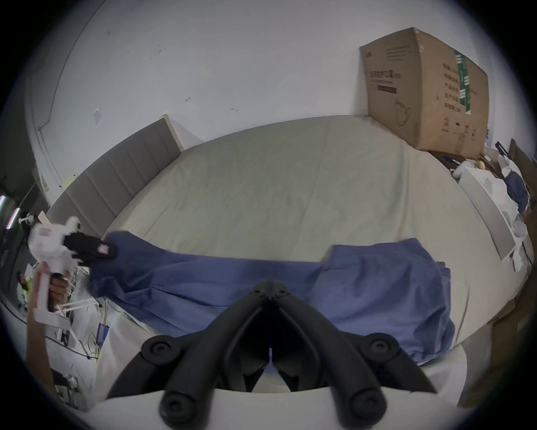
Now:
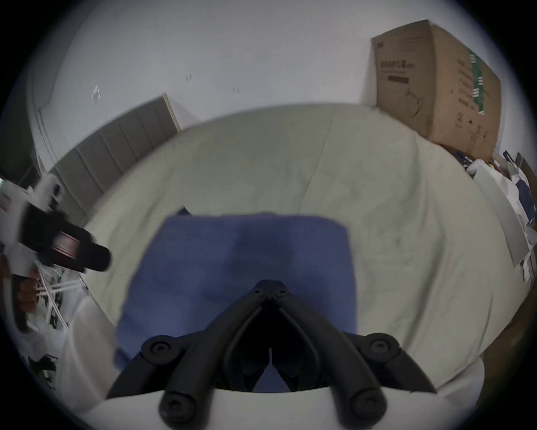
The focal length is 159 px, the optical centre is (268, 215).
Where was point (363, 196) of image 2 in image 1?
[349, 217]
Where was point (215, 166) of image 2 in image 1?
[227, 194]
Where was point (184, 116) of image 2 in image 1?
[187, 137]
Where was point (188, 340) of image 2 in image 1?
on the gripper
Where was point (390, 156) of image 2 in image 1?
[376, 174]
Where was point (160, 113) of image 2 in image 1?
[163, 135]
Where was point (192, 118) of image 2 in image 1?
[195, 139]
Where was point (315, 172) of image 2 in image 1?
[310, 199]
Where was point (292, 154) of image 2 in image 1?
[291, 181]
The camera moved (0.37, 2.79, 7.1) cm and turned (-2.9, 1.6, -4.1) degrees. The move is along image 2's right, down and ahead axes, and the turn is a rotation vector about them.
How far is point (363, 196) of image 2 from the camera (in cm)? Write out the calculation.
Match in image 1: (349, 217)
Lens distortion: too large to triangulate
Estimated depth ≈ 20.3 cm
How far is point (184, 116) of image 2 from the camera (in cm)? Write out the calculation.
Match in image 1: (187, 137)
Lens distortion: too large to triangulate
Estimated depth ≈ 101.7 cm
